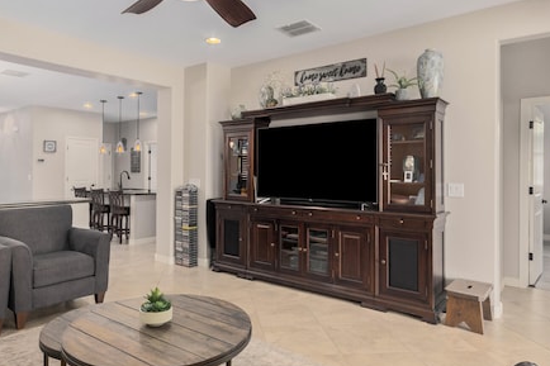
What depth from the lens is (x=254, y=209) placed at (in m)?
4.72

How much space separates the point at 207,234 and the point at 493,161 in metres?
3.41

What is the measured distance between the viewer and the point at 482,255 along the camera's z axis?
12.4ft

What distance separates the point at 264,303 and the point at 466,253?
196 centimetres

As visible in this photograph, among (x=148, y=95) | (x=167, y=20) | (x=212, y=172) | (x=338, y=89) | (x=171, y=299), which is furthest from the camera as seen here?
(x=148, y=95)

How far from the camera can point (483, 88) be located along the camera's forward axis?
3.71m

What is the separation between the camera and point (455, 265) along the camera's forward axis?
3918 millimetres

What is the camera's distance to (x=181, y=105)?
213 inches

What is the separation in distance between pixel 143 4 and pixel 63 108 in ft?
24.4

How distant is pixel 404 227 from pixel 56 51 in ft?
12.8

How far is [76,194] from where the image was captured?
325 inches

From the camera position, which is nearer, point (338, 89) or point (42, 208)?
point (42, 208)

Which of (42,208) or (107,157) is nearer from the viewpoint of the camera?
(42,208)

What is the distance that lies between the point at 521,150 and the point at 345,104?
227 centimetres

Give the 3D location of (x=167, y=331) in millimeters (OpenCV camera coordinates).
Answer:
(-564, 770, 2037)

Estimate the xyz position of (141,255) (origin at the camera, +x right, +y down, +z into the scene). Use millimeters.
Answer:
(-2091, 1116, 5987)

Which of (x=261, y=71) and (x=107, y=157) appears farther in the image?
(x=107, y=157)

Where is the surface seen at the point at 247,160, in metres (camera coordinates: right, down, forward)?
(-0.36, -0.29, 4.93)

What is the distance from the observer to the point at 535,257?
489 centimetres

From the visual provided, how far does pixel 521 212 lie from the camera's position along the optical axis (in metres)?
4.78

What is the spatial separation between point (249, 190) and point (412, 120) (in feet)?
6.75

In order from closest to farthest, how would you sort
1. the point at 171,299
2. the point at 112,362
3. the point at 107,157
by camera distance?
the point at 112,362, the point at 171,299, the point at 107,157

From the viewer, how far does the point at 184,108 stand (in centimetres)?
544
